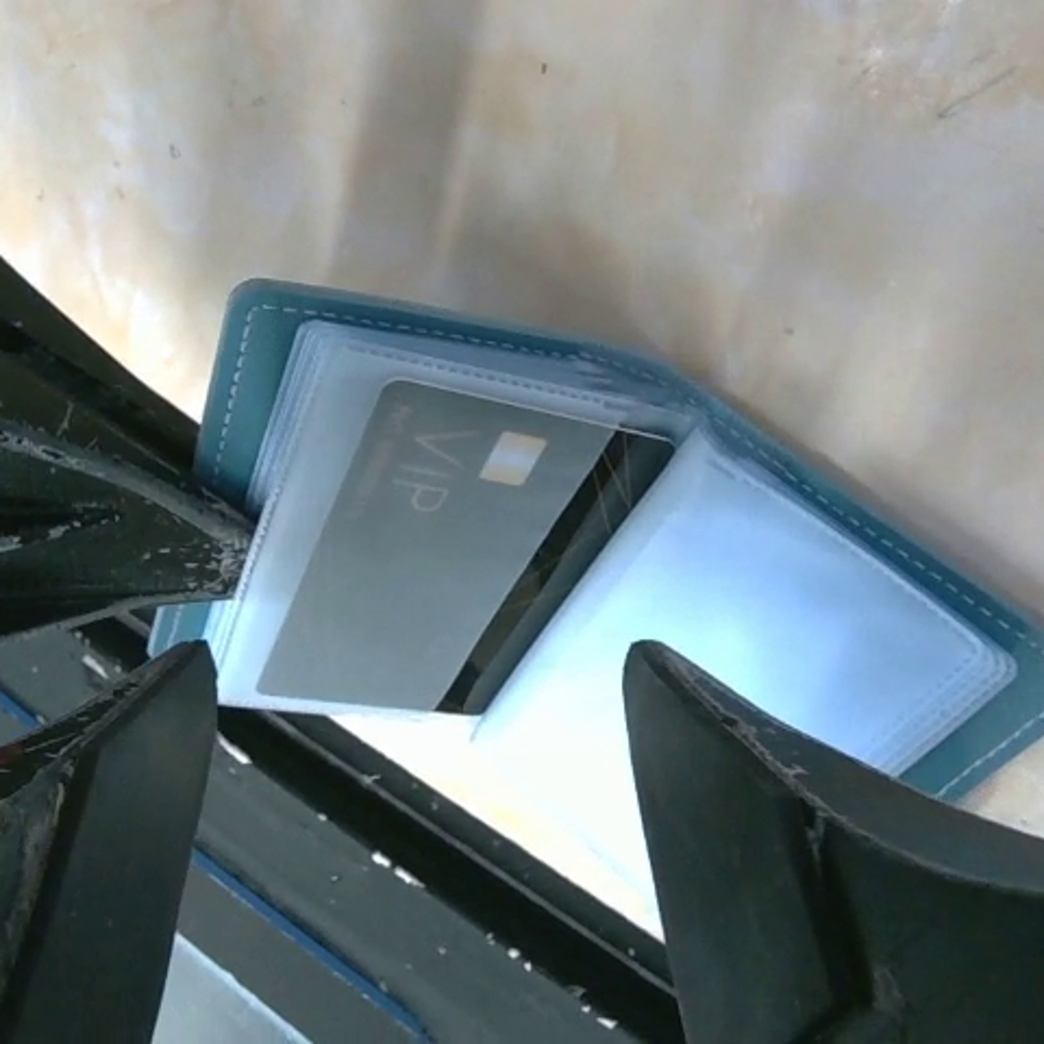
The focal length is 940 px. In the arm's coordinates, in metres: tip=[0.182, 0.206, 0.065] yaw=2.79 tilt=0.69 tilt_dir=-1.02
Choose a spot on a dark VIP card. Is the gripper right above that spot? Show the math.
Dark VIP card: pixel (492, 488)
Going straight down, the gripper lands at: (538, 558)
Gap right in the picture ~ -0.004 m
Gap up in the picture ~ 0.018 m
Picture right, in the arm's axes = (cos(yaw), sin(yaw)) = (cos(2.79), sin(2.79)) = (-0.939, 0.344)
Picture up, in the arm's axes = (-sin(yaw), cos(yaw)) = (-0.344, -0.939)
Move = gap right * picture right + gap up * picture up = -0.004 * (-0.939, 0.344) + 0.018 * (-0.344, -0.939) = (-0.002, -0.018) m
Goal = tip + move = (0.182, 0.206) + (-0.002, -0.018) = (0.180, 0.188) m
Distance to move = sqrt((-0.002)**2 + (-0.018)**2) = 0.018 m
Lined up (within 0.02 m)? 0.018 < 0.02, so yes
